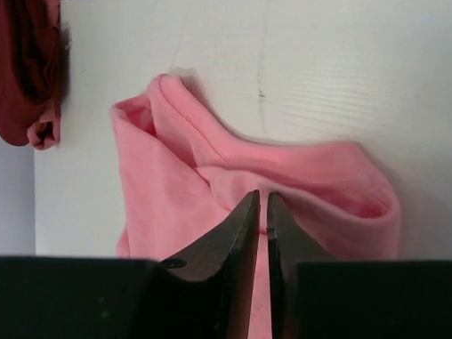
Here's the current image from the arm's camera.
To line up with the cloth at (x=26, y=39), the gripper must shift left.
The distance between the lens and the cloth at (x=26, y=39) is 427 millimeters.
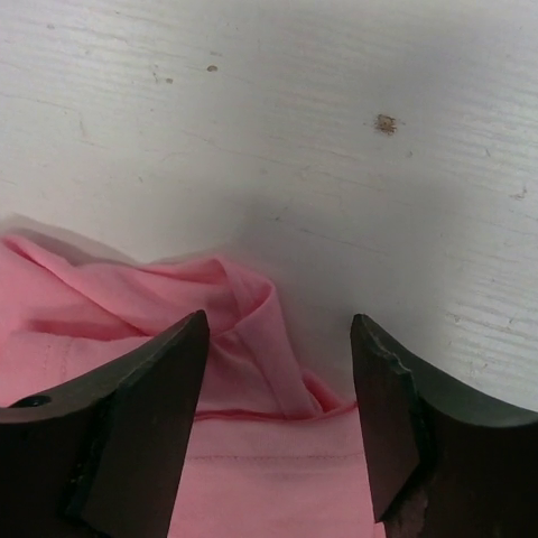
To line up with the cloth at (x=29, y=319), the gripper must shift left.
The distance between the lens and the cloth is 152 millimeters.
